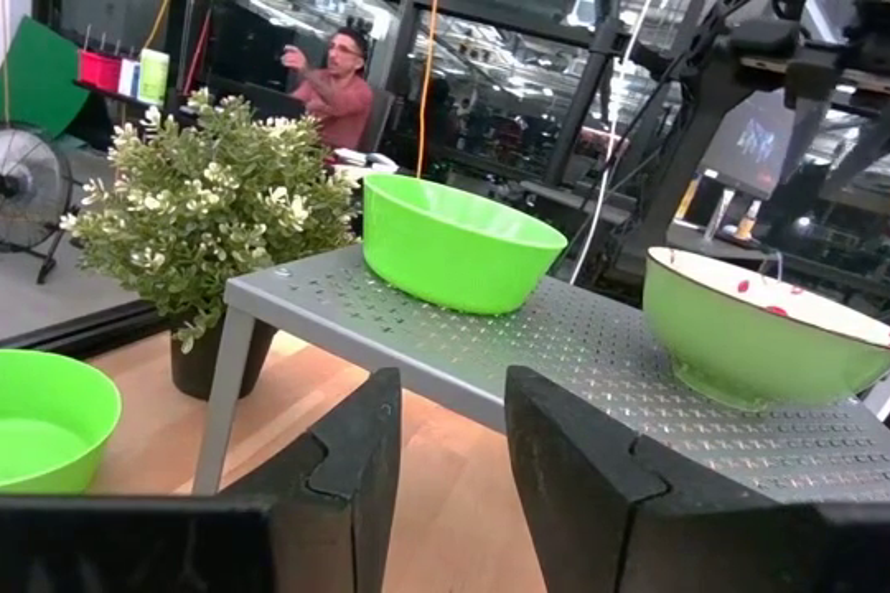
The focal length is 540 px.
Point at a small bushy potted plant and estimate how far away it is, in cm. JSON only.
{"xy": [223, 205], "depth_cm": 31.4}
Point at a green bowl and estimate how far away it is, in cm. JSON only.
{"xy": [454, 247], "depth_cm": 26.3}
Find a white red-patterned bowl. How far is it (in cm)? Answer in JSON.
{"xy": [773, 346], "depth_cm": 22.3}
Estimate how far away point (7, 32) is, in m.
3.298
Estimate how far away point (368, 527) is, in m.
0.070
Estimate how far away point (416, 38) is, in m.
2.800
